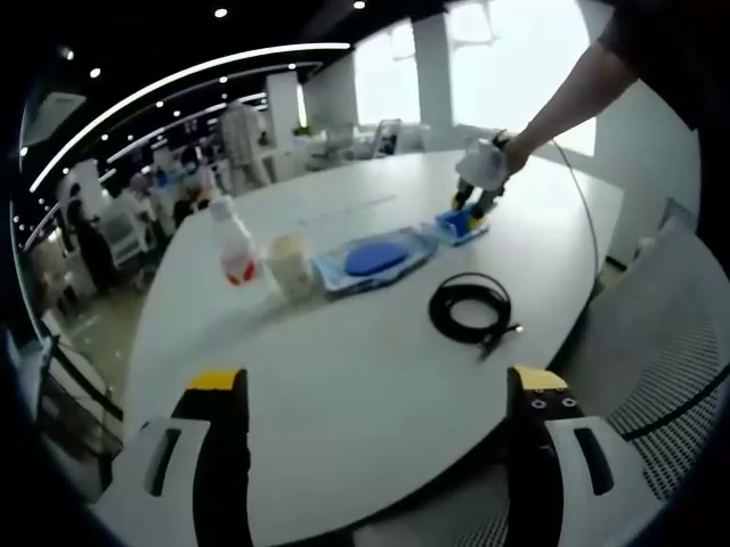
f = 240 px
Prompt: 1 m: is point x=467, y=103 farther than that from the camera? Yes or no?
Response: yes

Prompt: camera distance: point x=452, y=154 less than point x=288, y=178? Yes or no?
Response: yes

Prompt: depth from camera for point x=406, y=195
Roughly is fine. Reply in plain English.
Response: It's 0.7 m away.

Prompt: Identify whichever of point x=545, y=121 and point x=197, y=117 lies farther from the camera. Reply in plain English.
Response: It would be point x=197, y=117.

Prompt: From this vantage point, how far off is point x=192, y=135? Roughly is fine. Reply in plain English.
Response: 2.0 m or so.

